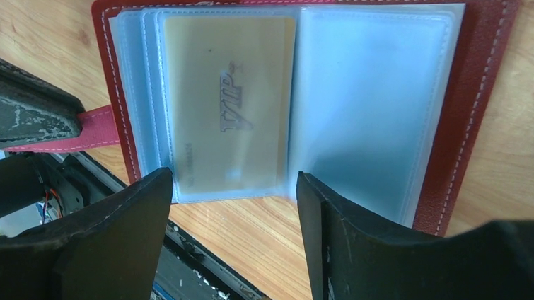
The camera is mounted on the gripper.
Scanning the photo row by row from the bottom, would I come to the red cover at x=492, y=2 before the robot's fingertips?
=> No.
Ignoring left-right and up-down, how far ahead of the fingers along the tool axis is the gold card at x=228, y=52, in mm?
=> 25 millimetres along the approach axis.
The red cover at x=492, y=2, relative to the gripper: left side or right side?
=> From what I can see, right.
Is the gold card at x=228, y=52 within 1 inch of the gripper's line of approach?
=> No.
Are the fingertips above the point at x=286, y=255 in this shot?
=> Yes.
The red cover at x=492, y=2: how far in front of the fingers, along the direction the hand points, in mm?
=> Around 13 millimetres to go.
